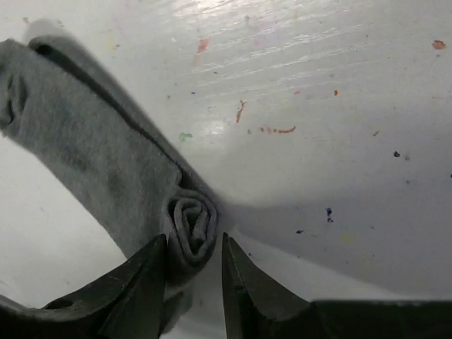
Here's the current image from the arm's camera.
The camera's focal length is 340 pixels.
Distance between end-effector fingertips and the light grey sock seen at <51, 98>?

Looks like 10.8 centimetres.

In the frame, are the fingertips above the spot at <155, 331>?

Yes.

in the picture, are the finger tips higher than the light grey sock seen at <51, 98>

No.

